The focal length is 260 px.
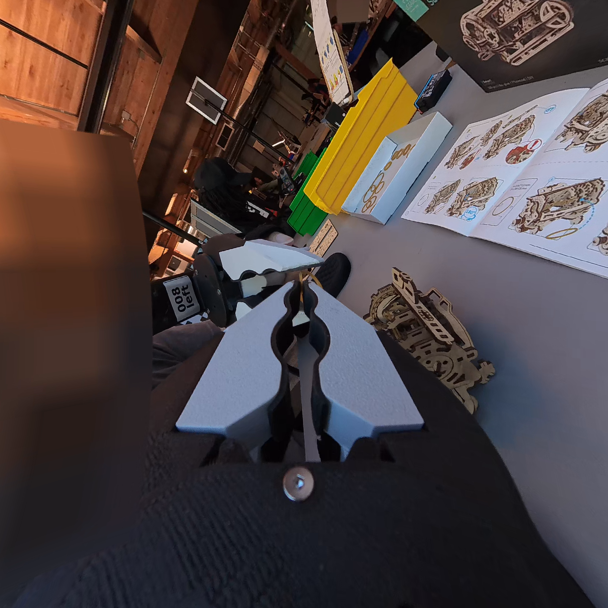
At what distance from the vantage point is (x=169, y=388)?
0.07 m

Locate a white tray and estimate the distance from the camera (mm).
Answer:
[425,142], 390 mm

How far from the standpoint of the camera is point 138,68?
3.92 metres

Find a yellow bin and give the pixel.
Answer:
[361,139]

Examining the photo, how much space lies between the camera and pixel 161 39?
377.9 cm

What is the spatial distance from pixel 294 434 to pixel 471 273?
0.33m

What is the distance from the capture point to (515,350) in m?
0.18

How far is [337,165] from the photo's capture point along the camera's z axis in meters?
0.56

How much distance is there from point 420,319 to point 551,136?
0.714 ft

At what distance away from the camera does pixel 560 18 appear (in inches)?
8.05

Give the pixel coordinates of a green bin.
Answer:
[308, 202]

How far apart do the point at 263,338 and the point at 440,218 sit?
29.4cm

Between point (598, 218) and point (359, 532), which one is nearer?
point (359, 532)

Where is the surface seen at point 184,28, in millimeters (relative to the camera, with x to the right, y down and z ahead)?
(-1739, -3989, 3745)

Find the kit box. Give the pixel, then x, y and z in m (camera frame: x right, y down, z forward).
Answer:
[511, 35], at (0.194, -0.251, 0.244)

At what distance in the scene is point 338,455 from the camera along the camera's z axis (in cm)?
27.4

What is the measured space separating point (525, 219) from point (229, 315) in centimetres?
26.0

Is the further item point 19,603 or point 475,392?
point 475,392

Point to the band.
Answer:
[314, 279]

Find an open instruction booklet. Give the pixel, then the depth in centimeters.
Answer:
(528,169), 23.2 centimeters

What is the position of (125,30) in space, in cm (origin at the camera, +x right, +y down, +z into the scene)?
(-195.6, -297.4, 280.8)

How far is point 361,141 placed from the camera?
54.9cm

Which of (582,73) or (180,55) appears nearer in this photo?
(582,73)
